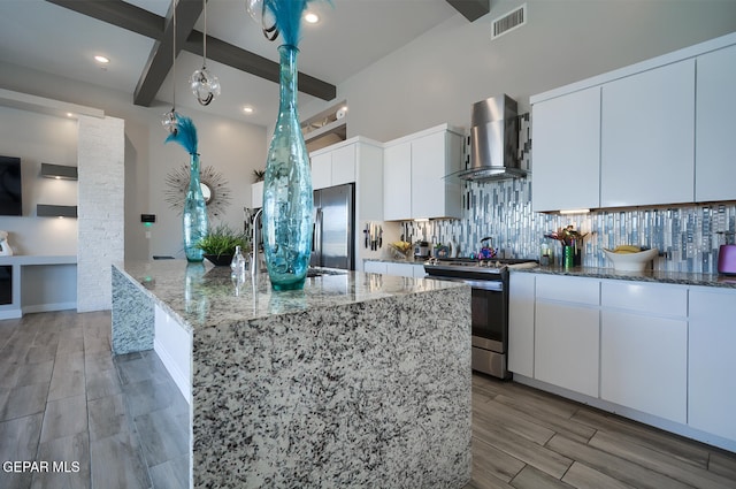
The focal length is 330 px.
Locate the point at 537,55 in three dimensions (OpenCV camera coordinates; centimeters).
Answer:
(152, -169, 297)

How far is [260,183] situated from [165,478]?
564 centimetres

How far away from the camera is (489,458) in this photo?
63.3 inches

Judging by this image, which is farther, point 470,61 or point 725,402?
point 470,61

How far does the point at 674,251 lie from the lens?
7.38ft

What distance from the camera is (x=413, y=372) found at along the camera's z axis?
3.73ft

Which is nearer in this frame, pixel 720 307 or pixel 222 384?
pixel 222 384

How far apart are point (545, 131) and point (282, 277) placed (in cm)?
245

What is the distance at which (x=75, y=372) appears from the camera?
255 cm

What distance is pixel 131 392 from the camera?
7.32 feet

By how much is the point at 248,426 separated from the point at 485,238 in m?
2.82

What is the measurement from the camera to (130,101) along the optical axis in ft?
17.7

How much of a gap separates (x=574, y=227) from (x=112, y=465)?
3.31 m

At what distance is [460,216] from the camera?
352 cm

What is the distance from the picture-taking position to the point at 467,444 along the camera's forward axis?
1369 mm

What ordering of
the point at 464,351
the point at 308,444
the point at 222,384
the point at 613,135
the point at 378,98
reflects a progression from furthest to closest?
the point at 378,98 → the point at 613,135 → the point at 464,351 → the point at 308,444 → the point at 222,384

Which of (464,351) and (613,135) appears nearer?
(464,351)

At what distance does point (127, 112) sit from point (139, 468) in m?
5.77

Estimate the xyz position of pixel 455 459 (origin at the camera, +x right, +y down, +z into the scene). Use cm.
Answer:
(35, 86, 132)

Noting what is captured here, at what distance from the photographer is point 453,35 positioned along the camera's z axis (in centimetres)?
361

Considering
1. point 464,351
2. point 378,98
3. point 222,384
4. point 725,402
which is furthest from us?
point 378,98

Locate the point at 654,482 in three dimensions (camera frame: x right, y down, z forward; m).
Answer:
(1.27, 1.05, 1.47)

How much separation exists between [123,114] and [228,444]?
641 centimetres
